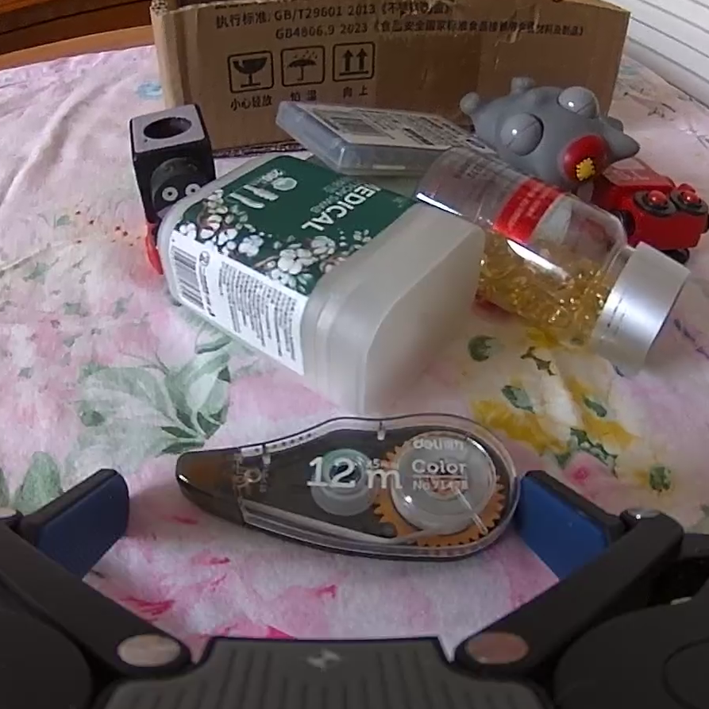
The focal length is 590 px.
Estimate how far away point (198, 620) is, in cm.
12.9
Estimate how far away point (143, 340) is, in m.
0.19
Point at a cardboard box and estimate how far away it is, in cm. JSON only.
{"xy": [379, 23], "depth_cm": 24.6}
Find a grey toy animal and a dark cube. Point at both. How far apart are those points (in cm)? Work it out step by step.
Grey toy animal: at (552, 134), depth ≈ 20.4 cm
Dark cube: at (172, 156), depth ≈ 19.2 cm
Offset in the image plane ≈ 13.9 cm
Depth offset = 20.4 - 19.2 = 1.2 cm
Total distance = sqrt(offset in the image plane^2 + depth offset^2) = sqrt(13.9^2 + 1.2^2) = 14.0 cm
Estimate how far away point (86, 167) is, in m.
0.28
